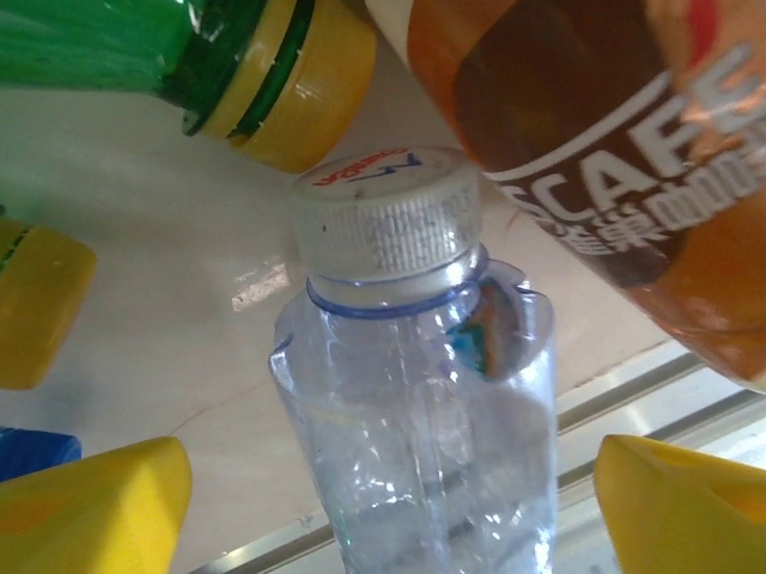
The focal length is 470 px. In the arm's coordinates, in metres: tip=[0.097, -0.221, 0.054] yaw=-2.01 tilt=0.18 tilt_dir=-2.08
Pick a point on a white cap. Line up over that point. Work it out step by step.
White cap: pixel (387, 215)
Spot straight below the gripper: (364, 350)
Gap right in the picture ≈ 0.000 m
Gap up in the picture ≈ 0.051 m
Picture right, in the arm's axes = (cos(yaw), sin(yaw)) = (cos(-2.01), sin(-2.01)) = (-0.425, -0.905)
Picture up, in the arm's axes = (-sin(yaw), cos(yaw)) = (0.905, -0.425)
Move = gap right · picture right + gap up · picture up = 0.000 · (-0.425, -0.905) + 0.051 · (0.905, -0.425) = (0.046, -0.022) m
New position = tip + move = (0.097, -0.221) + (0.046, -0.022) = (0.143, -0.243) m
Length of the move = √(0.046² + (-0.022)²) = 0.051 m
Lined up before moving (within 0.02 m)? 0.051 ≥ 0.02, so no
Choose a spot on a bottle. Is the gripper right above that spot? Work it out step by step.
Bottle: pixel (411, 361)
Spot straight below the gripper: (364, 350)
Gap right in the picture ≈ 0.003 m
Gap up in the picture ≈ 0.026 m (measured in the arm's xy plane; from this camera angle, the point appears below the landing spot)
Picture right, in the arm's axes = (cos(yaw), sin(yaw)) = (cos(-2.01), sin(-2.01)) = (-0.425, -0.905)
Picture up, in the arm's axes = (-sin(yaw), cos(yaw)) = (0.905, -0.425)
Move = gap right · picture right + gap up · picture up = 0.003 · (-0.425, -0.905) + 0.026 · (0.905, -0.425) = (0.022, -0.014) m
New position = tip + move = (0.097, -0.221) + (0.022, -0.014) = (0.119, -0.235) m
Length of the move = √(0.022² + (-0.014)²) = 0.026 m
Lined up (within 0.02 m)? 0.026 ≥ 0.02, so no
